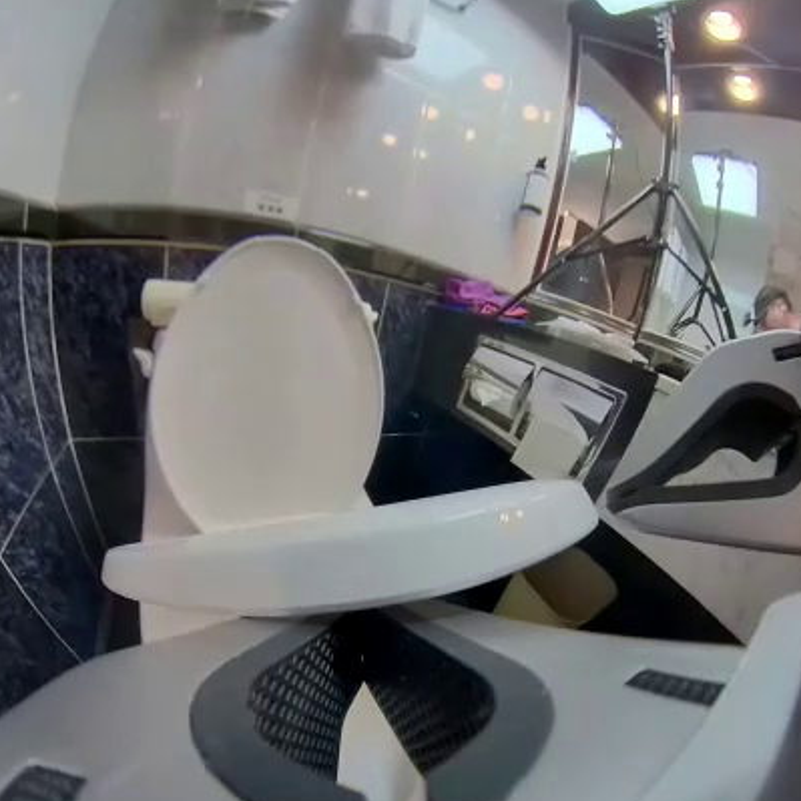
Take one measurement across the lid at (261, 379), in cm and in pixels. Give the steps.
True size: about 34.3 cm
Opposite edges: (150, 397), (379, 362)
Apparent size = sqrt((379 - 150)^2 + (397 - 362)^2) = 232 px
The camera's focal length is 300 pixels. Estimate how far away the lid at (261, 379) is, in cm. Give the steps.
Distance = focal length * true size / apparent size = 300 * 34.3 / 232 = 44.4 cm
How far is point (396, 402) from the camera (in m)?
0.82
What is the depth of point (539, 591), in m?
0.78
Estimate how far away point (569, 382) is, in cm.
42.5
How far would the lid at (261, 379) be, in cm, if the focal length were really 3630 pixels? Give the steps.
Distance = focal length * true size / apparent size = 3630 * 34.3 / 232 = 536.7 cm
